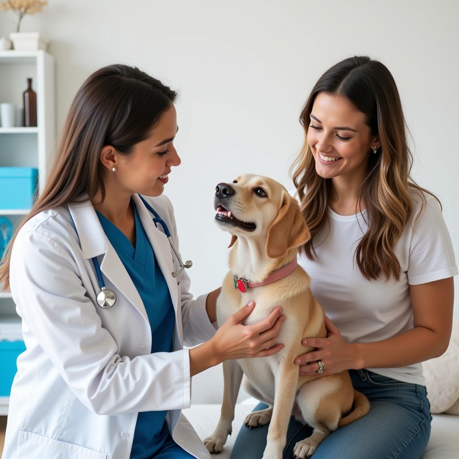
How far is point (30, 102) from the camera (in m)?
3.172
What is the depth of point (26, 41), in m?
3.072
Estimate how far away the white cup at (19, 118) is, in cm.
321.1
